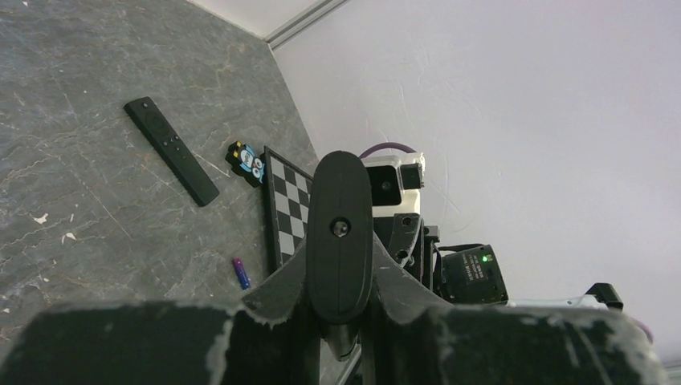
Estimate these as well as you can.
distance camera to pixel (43, 304): 27 cm
pixel (594, 110) distance from viewpoint: 68 cm
Euclidean distance pixel (594, 110) to pixel (239, 158): 68 cm
how much farther pixel (449, 86) is than pixel (417, 217): 49 cm
line length pixel (43, 304) to pixel (573, 277): 86 cm
farther object (pixel (239, 158) | pixel (573, 277)): pixel (573, 277)
